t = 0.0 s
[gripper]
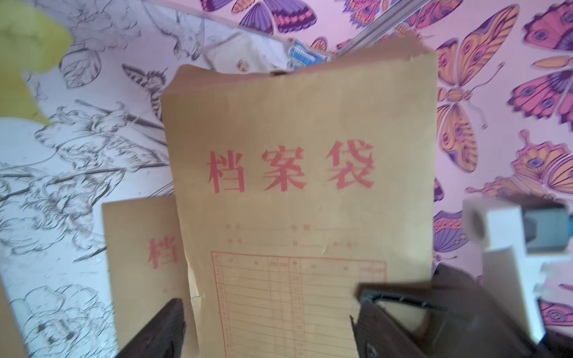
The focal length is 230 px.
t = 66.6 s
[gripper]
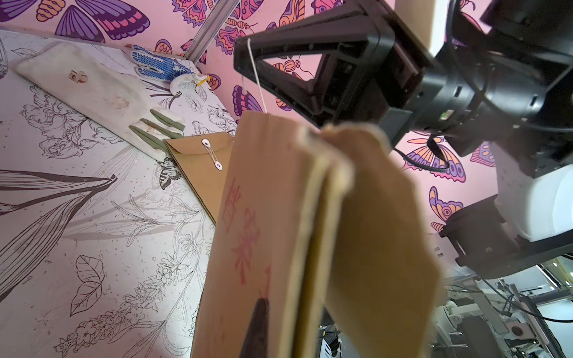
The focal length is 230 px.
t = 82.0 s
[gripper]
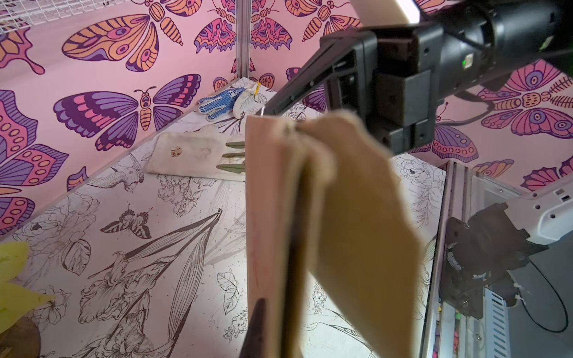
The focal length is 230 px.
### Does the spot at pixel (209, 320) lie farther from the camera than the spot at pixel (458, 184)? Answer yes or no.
no

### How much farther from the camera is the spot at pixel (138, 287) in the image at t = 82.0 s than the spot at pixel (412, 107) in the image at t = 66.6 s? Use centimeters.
24.6 cm

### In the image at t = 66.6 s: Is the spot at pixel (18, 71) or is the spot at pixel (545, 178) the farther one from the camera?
the spot at pixel (18, 71)

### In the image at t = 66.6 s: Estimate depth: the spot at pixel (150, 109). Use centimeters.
around 48.7 cm

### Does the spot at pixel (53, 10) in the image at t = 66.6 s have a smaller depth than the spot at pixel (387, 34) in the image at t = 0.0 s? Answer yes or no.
yes

